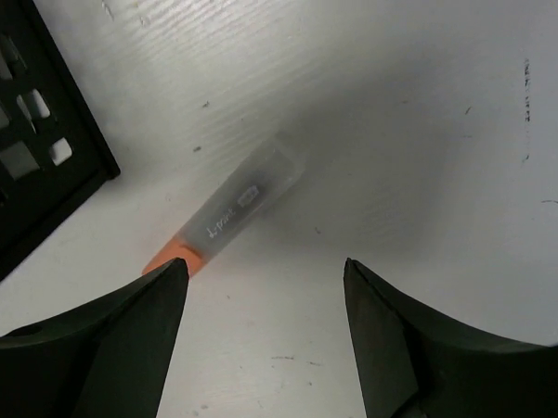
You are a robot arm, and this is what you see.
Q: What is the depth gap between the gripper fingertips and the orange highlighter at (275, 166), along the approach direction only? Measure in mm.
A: 44 millimeters
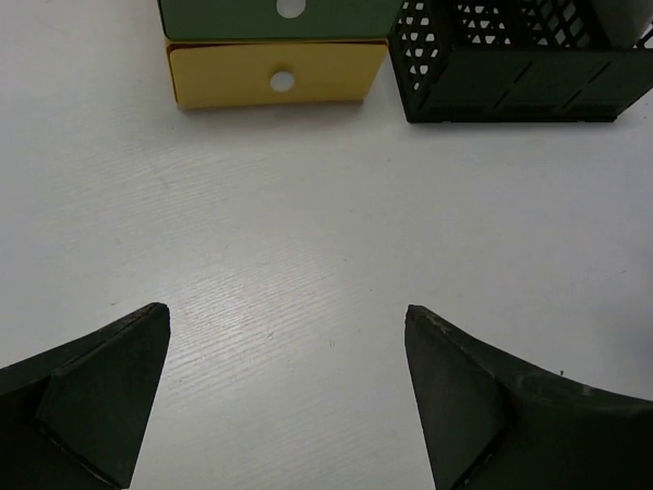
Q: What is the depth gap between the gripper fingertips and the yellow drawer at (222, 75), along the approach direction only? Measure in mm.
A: 271 millimeters
